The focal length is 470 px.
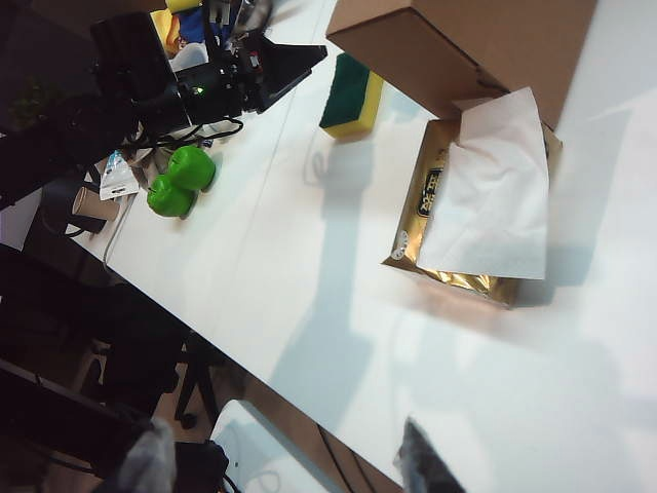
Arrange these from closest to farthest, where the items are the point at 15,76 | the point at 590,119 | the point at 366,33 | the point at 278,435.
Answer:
the point at 366,33, the point at 590,119, the point at 278,435, the point at 15,76

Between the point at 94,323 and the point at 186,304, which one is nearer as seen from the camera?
the point at 186,304

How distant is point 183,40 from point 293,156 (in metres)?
0.587

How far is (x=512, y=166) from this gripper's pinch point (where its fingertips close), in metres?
0.279

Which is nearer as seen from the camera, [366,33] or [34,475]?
[366,33]

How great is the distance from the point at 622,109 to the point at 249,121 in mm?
613

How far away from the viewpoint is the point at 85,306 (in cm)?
175.0

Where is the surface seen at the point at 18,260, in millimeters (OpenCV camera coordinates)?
(-1088, 53, 1617)

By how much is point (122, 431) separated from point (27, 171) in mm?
274

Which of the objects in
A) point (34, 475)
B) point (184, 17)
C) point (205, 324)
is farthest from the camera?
point (34, 475)

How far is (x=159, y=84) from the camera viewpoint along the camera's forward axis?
46.4cm

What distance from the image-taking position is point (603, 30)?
14.49 inches

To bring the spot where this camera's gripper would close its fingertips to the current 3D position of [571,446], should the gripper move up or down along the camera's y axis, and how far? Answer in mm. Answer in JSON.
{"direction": "down", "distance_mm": 92}

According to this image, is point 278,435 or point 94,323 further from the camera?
point 94,323

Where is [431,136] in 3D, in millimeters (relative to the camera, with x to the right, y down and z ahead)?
(82, -91, 392)

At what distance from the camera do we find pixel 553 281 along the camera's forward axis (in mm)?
340

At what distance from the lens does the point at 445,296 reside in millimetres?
407

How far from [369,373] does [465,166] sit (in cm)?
21.5

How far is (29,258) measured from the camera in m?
1.687

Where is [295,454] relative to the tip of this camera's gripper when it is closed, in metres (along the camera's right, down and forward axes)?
(-0.034, 0.193, 0.419)

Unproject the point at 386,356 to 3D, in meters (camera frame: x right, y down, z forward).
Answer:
(0.049, 0.105, 0.436)

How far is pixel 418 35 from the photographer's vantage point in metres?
0.294

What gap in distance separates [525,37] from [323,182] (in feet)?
1.027

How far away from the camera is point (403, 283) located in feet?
1.465

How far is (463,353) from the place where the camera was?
0.377 metres

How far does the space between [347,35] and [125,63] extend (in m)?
0.239

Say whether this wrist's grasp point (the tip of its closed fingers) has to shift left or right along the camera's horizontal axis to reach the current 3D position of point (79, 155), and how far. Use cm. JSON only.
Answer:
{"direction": "left", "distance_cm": 22.6}
